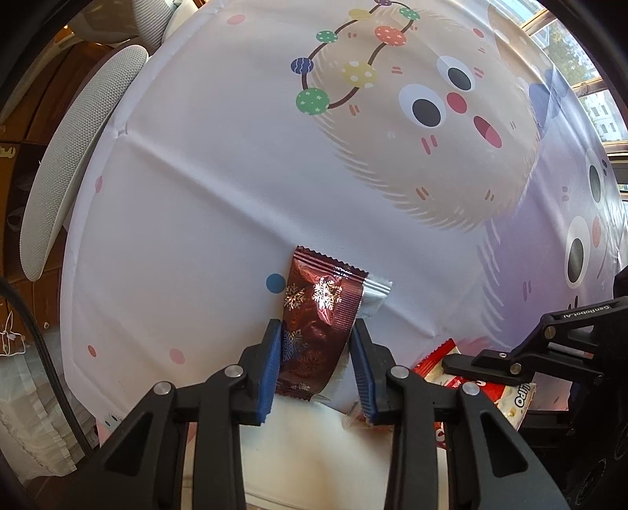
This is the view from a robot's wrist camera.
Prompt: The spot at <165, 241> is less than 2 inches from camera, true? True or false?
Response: false

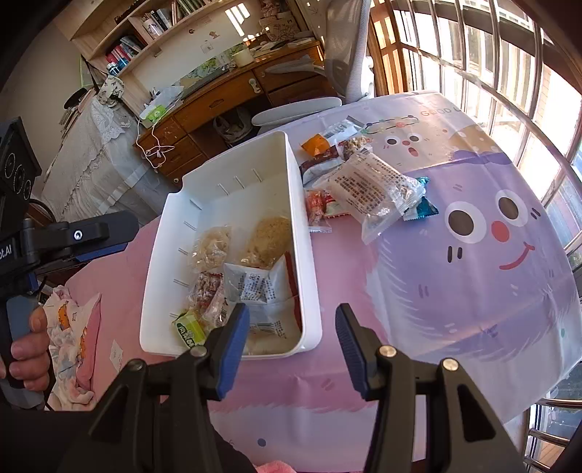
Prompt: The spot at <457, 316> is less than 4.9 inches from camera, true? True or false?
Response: false

